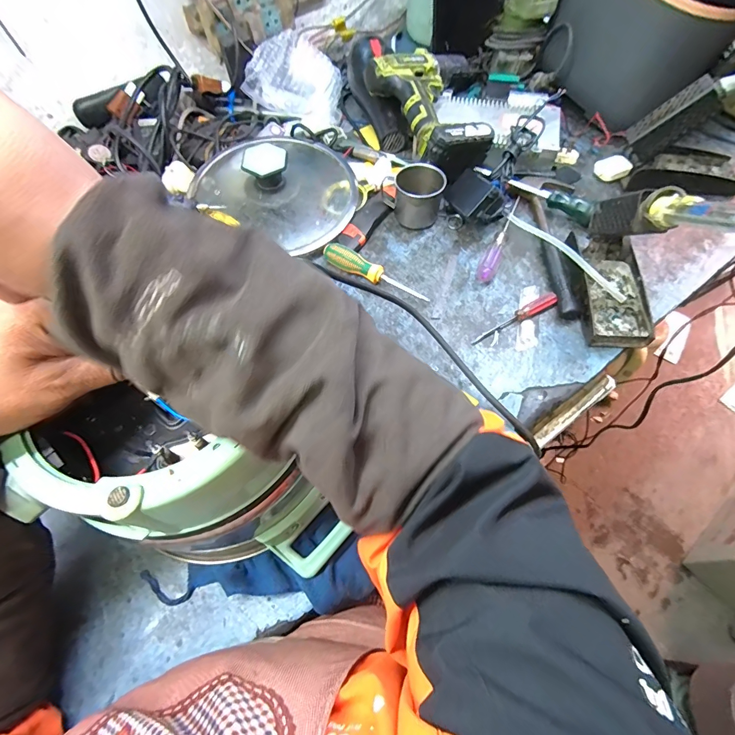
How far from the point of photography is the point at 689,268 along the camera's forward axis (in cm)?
50.5

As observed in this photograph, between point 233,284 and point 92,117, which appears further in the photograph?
point 92,117

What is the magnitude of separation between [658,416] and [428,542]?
1.46 m

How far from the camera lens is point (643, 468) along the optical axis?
1180 millimetres

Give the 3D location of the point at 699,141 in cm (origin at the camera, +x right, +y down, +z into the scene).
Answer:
(56.2, -38.2, 64.5)

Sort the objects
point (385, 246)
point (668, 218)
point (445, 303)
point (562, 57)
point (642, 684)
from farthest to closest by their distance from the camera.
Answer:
point (562, 57), point (385, 246), point (445, 303), point (668, 218), point (642, 684)

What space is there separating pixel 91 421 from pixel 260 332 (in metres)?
0.22

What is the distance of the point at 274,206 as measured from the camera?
53.8 centimetres

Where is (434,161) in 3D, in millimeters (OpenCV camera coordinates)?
(94, -289, 537)

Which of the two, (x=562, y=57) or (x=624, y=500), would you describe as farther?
(x=624, y=500)

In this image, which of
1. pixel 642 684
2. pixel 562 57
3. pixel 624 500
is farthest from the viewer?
pixel 624 500

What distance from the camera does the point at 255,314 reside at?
0.571ft

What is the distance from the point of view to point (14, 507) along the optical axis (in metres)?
0.24

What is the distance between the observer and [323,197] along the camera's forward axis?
0.57m

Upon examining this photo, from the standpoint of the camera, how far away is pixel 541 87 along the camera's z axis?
2.193ft

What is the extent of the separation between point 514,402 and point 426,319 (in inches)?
5.75

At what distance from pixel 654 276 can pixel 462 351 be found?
0.934 feet

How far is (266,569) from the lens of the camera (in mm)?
349

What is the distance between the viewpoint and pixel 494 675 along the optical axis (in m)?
0.14

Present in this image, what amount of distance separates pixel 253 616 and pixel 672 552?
1.24m

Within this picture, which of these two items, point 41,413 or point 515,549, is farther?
point 41,413

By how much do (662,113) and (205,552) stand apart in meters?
0.77

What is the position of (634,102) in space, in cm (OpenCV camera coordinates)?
(41.4, -41.2, 59.3)
